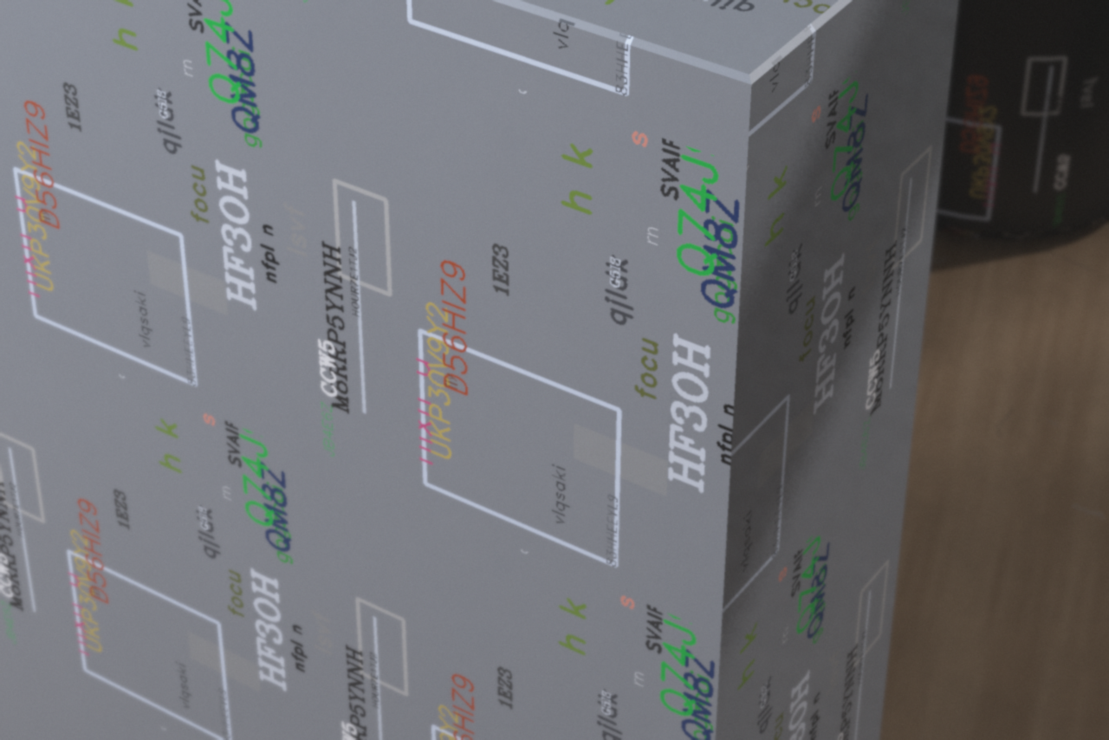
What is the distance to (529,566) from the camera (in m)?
0.391

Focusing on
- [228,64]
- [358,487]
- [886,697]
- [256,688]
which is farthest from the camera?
[886,697]

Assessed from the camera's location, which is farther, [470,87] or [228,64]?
[228,64]

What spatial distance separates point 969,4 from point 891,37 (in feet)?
0.915

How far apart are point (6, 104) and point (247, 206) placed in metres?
0.048

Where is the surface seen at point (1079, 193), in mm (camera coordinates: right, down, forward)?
(132, -44, 655)

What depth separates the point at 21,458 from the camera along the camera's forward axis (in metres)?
0.453

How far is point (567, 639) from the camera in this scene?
1.293ft

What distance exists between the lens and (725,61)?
323mm

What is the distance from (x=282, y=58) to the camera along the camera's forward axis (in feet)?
1.199

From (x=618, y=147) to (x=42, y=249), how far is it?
12.2 centimetres

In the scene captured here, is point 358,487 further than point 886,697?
No

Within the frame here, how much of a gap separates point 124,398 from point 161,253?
35 millimetres

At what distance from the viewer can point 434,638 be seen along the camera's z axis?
0.413 meters

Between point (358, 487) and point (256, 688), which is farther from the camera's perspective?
point (256, 688)

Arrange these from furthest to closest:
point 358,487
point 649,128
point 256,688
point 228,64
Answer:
point 256,688
point 358,487
point 228,64
point 649,128

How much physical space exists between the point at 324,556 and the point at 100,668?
0.076m

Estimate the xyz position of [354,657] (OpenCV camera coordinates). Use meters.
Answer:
(-0.033, 0.047, 0.427)

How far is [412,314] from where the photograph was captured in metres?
0.377

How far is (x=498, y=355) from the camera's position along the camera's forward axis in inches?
14.61

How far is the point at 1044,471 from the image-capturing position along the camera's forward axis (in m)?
0.590

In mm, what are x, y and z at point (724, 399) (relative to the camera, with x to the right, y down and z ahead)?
(23, 4, 350)

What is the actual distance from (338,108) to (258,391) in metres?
0.060
